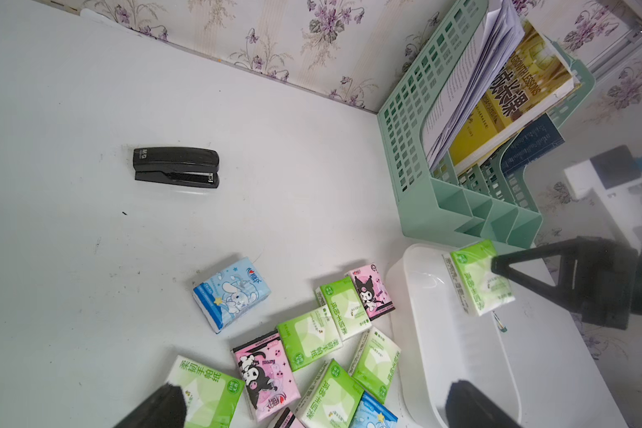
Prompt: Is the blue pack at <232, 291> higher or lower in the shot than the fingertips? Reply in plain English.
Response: In the shot, the blue pack at <232, 291> appears higher than the fingertips.

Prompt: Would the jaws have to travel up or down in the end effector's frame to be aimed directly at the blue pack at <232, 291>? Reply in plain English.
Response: To aim directly at the blue pack at <232, 291>, the end effector must shift, in its own frame, down.

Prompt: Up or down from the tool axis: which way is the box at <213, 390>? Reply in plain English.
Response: In the gripper's own frame, the vertical direction toward the box at <213, 390> is down.

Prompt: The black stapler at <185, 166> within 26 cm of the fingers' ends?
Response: No.

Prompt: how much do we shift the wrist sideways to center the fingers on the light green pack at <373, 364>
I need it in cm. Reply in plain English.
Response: The off-center distance of the light green pack at <373, 364> from the gripper centerline is 7.2 cm to the right.

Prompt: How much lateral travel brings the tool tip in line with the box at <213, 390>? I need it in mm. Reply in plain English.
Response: The off-center distance of the box at <213, 390> from the gripper centerline is 103 mm to the left.

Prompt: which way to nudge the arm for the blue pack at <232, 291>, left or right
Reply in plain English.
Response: The blue pack at <232, 291> lies to the gripper's left.

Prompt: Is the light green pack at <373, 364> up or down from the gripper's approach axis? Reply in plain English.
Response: To aim directly at the light green pack at <373, 364>, the end effector must shift, in its own frame, down.

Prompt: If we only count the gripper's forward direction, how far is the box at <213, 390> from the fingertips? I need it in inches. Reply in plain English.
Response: To be level with the box at <213, 390>, the gripper must still advance 4.7 in.

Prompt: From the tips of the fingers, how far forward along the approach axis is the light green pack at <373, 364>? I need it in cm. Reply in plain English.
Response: Depth-wise, along the approach, the light green pack at <373, 364> lies in front of the fingers by 18.8 cm.

